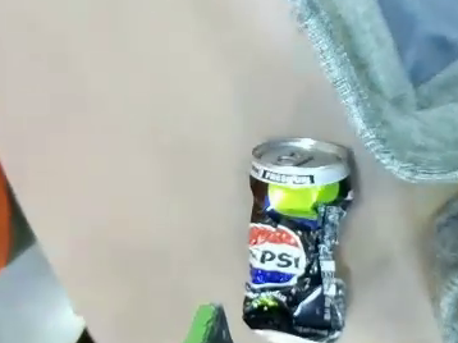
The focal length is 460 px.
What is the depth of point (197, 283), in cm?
34.5
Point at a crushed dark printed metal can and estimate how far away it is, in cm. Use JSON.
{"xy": [298, 239], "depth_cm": 26.2}
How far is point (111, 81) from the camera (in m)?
0.31
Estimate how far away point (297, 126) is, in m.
0.28
